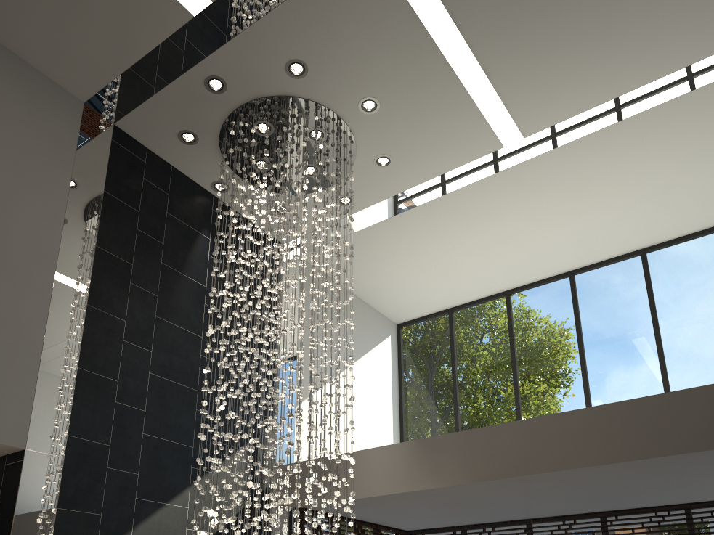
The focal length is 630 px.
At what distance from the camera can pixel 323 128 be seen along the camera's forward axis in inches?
244

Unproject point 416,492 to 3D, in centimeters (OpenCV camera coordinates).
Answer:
(57, 211, 567)

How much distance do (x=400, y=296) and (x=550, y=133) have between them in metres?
3.27

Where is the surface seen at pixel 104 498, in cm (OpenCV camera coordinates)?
(-198, 177, 464)

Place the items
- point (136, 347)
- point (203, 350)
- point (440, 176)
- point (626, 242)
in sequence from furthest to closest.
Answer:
point (626, 242)
point (440, 176)
point (203, 350)
point (136, 347)

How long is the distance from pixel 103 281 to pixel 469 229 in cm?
409

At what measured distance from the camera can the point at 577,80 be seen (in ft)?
19.0

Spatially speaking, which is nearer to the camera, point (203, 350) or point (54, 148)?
point (54, 148)

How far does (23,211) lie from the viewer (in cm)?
504

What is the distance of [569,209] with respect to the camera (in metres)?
7.25

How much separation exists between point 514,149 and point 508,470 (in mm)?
3101

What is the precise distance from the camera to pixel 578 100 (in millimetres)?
5963

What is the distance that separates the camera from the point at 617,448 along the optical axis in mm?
4776

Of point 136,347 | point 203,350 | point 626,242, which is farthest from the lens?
point 626,242

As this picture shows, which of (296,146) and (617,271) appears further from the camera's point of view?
(617,271)

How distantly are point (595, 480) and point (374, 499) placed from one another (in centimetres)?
210

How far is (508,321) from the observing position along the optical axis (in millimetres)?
8519

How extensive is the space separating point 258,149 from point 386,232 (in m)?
1.88

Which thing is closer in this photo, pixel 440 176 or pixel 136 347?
pixel 136 347

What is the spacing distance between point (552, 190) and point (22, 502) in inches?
227

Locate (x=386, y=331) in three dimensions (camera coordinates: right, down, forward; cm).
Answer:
(43, 93, 926)

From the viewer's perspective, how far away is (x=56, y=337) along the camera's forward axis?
4.84m

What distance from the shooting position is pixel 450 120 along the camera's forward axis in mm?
6145
